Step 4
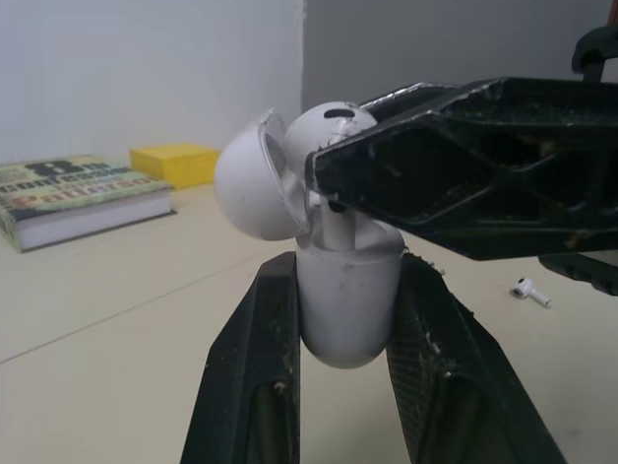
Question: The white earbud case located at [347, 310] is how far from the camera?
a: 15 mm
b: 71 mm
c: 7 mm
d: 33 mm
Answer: b: 71 mm

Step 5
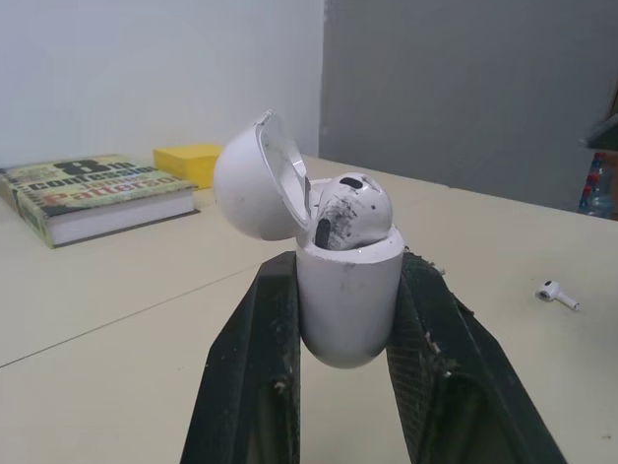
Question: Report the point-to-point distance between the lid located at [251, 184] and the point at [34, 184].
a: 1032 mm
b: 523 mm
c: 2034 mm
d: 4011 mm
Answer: b: 523 mm

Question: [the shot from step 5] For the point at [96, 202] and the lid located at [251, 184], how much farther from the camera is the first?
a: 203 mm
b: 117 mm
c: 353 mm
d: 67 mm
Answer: c: 353 mm

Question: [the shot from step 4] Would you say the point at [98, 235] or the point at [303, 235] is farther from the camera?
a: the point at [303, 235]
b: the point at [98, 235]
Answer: b: the point at [98, 235]

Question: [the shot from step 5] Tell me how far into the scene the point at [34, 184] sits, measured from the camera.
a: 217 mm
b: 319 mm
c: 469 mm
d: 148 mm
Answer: c: 469 mm

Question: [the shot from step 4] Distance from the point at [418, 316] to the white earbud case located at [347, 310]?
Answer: 13 mm

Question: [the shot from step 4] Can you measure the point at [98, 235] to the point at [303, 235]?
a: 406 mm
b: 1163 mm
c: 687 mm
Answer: a: 406 mm

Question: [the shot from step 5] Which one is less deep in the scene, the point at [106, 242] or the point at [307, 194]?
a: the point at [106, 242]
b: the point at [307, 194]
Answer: b: the point at [307, 194]

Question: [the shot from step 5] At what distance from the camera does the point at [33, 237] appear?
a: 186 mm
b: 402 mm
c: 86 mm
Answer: b: 402 mm

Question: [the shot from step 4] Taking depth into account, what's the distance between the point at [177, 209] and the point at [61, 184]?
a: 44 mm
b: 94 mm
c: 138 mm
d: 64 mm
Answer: c: 138 mm

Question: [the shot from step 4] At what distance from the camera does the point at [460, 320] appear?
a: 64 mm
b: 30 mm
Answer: a: 64 mm

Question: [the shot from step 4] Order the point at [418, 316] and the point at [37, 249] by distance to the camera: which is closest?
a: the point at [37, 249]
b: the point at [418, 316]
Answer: b: the point at [418, 316]

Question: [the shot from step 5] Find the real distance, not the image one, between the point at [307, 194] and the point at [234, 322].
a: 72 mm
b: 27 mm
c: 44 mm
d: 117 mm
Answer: b: 27 mm

